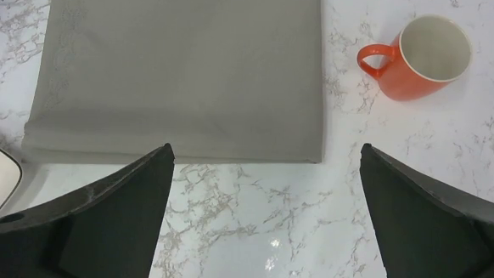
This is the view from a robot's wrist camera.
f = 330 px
[request] How far is the handle @ (374,48) beyond where the jaws currently end, along the gripper axis?
1. 0.936 m
2. 0.212 m
3. 1.965 m
4. 0.445 m
[reply] 2.
[request] In which direction and by how much should the end effector translate sideways to align with the mug @ (429,54)?
1. 0.207 m to the left
2. 0.207 m to the right
[reply] 2.
[request] How far forward until the jaws are level with the mug @ (429,54)?
1. 0.712 m
2. 0.417 m
3. 0.244 m
4. 0.143 m
[reply] 3.
[request] In this wrist-cam shot, is the handle @ (374,48) on the left or the right side of the fingers?
1. right
2. left
[reply] 1.
